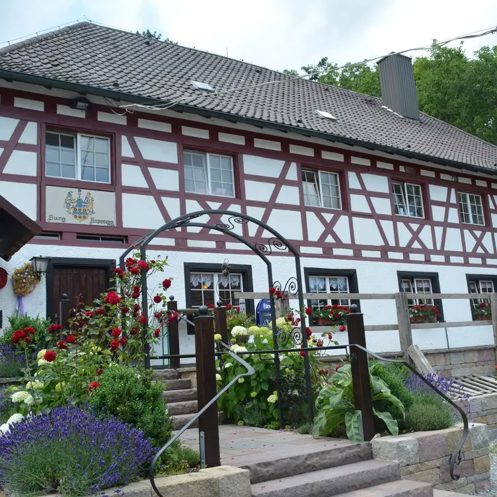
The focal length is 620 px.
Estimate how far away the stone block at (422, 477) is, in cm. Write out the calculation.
Endpoints: (402, 477), (439, 475)
Real span ≈ 34.9 cm
Span in the image = √((439 - 402)² + (477 - 475)²) = 37 px
Distance = focal length · real span / span in the image = 620 · 34.9 / 37 = 584.8 cm
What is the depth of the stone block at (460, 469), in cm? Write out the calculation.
Endpoints: (438, 470), (475, 470)
Real span ≈ 37.3 cm
Span in the image = 475 - 438 = 37 px
Distance = focal length · real span / span in the image = 620 · 37.3 / 37 = 625.0 cm
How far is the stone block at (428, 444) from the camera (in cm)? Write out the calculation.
Endpoints: (408, 434), (446, 455)
Real span ≈ 42.3 cm
Span in the image = √((446 - 408)² + (455 - 434)²) = 43 px
Distance = focal length · real span / span in the image = 620 · 42.3 / 43 = 609.9 cm
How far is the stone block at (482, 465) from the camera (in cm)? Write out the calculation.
Endpoints: (481, 456), (481, 473)
Real span ≈ 18.0 cm
Span in the image = 473 - 456 = 17 px
Distance = focal length · real span / span in the image = 620 · 18.0 / 17 = 656.5 cm
